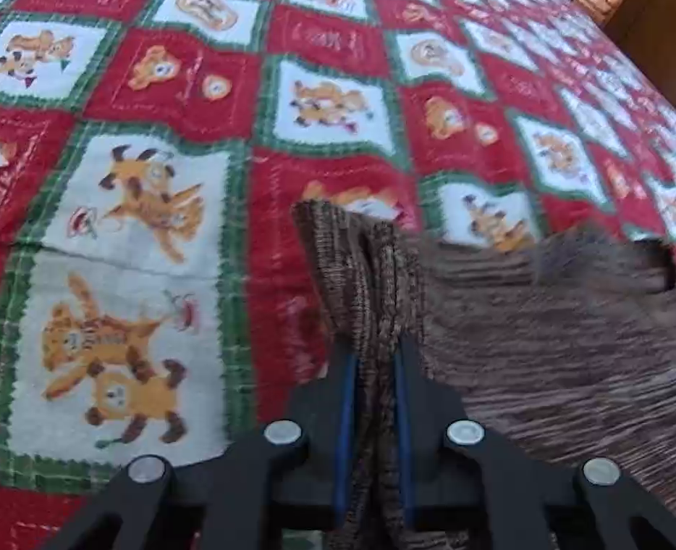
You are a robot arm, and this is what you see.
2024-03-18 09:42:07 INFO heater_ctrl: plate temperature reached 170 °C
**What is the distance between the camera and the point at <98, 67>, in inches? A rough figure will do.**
From the lens, the point at <98, 67> is about 8 in away.

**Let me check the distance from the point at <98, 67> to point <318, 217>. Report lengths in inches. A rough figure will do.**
Point <318, 217> lies at a distance from the point at <98, 67> of about 7 in.

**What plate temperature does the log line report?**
170 °C

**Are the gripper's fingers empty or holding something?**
Holding something

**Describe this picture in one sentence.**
A black two-fingered gripper holds the edge of a brown striped or ribbed cloth above a red, white and green patchwork-print fabric with cartoon animals on it.

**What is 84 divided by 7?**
12

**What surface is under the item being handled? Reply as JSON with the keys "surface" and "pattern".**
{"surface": "fabric cover", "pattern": "red and white squares with green borders and cartoon animals"}

